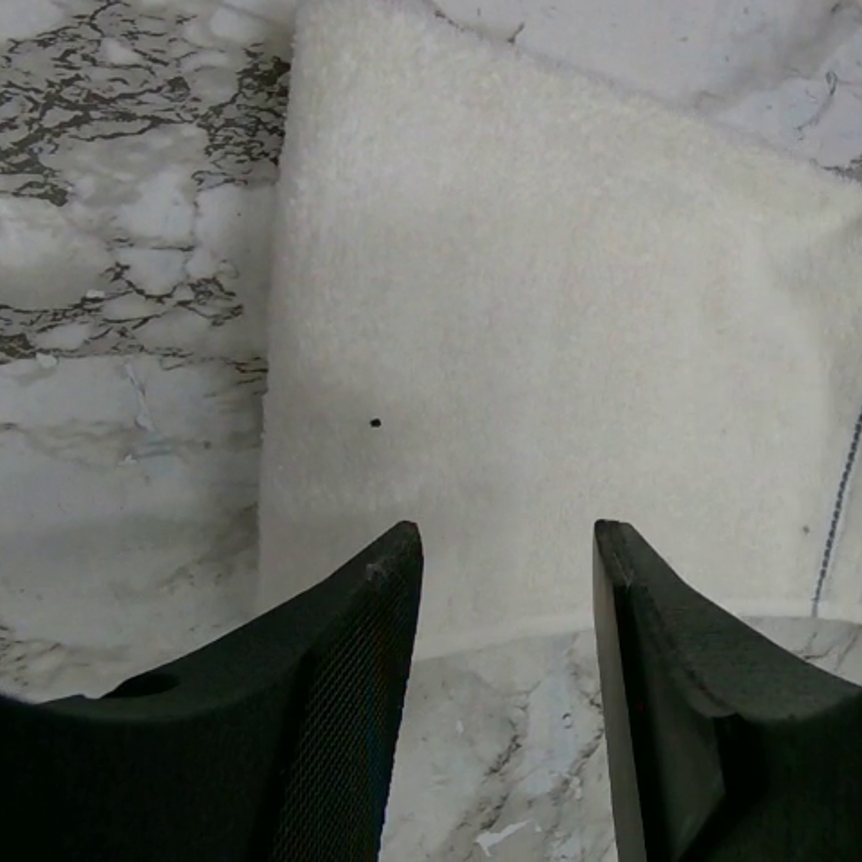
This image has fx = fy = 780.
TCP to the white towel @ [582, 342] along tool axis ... 0.087 metres.
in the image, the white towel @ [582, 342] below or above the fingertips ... Above.
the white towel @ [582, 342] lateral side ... Right.
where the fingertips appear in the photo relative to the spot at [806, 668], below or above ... Above.
